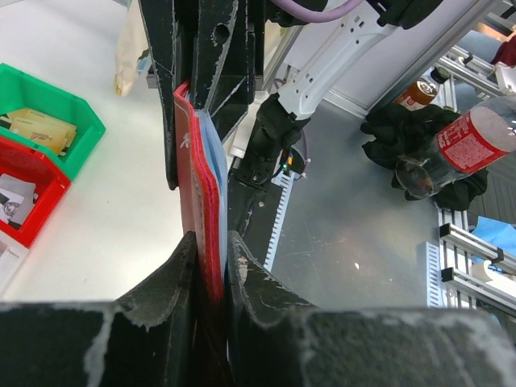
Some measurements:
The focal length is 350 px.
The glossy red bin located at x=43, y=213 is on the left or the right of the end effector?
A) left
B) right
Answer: A) left
